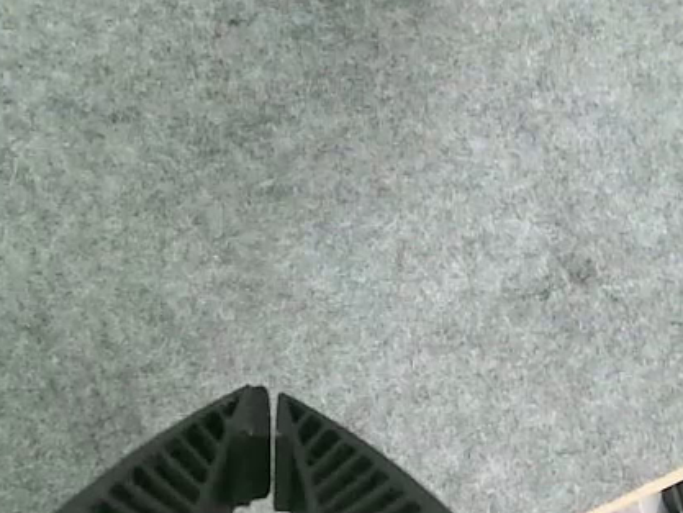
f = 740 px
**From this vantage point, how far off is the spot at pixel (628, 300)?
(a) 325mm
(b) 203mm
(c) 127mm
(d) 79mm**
(a) 325mm

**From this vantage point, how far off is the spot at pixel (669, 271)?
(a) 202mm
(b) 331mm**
(b) 331mm

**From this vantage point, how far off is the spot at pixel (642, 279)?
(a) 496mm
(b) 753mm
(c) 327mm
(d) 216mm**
(c) 327mm

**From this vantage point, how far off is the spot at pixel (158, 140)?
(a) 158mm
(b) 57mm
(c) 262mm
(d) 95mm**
(c) 262mm

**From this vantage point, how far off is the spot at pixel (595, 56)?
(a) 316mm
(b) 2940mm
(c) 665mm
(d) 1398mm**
(a) 316mm

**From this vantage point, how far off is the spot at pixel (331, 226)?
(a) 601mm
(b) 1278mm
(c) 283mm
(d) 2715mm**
(c) 283mm

